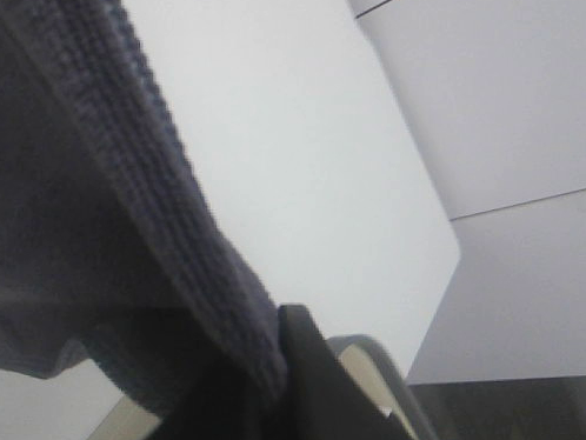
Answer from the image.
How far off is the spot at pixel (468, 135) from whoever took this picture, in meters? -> About 0.955 meters
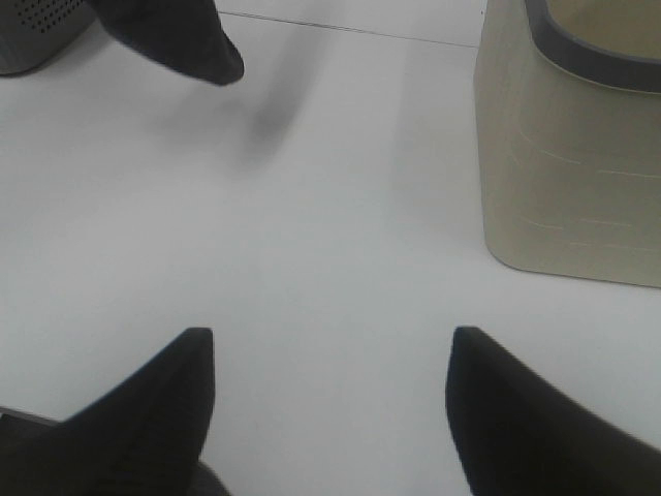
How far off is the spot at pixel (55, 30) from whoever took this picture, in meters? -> About 0.608 meters
